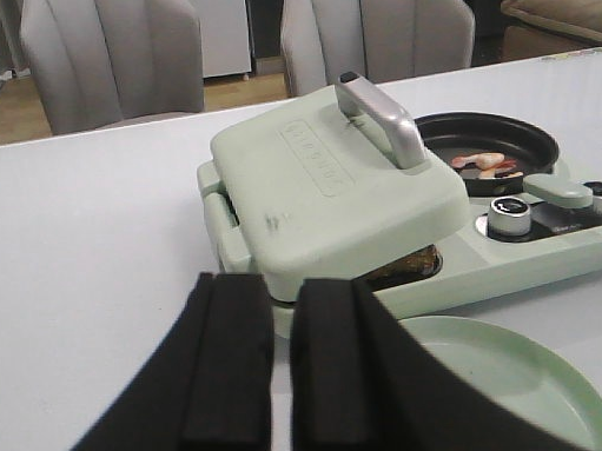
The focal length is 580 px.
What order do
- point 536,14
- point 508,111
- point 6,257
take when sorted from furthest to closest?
point 536,14
point 508,111
point 6,257

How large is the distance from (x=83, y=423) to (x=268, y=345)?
37.6 cm

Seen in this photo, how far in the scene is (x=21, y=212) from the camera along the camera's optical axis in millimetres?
679

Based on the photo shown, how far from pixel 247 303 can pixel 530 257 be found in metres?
0.40

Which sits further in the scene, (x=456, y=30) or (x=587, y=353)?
(x=456, y=30)

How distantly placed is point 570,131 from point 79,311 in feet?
2.17

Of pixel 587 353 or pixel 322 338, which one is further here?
pixel 587 353

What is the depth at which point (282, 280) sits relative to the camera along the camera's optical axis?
40.8cm

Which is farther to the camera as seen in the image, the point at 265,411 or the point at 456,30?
the point at 456,30

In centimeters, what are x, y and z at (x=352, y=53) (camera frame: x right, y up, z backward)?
(13.2, 43.6, -144.2)

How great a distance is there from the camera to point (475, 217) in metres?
0.51

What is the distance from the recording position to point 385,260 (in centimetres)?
42.1

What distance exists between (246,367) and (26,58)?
1.60 metres

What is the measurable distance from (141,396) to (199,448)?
0.034ft

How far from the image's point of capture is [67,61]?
1558 mm

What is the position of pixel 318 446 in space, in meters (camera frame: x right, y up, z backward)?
(0.002, -0.029, -0.079)

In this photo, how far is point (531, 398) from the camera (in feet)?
1.36

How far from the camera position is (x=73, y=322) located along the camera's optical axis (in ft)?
1.68

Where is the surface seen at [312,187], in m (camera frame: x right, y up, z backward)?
(0.009, 0.030, -0.464)

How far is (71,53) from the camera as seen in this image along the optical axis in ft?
5.15

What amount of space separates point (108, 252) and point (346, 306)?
21.00 inches

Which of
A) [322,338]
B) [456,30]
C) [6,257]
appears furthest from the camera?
[456,30]

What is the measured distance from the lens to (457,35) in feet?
4.51
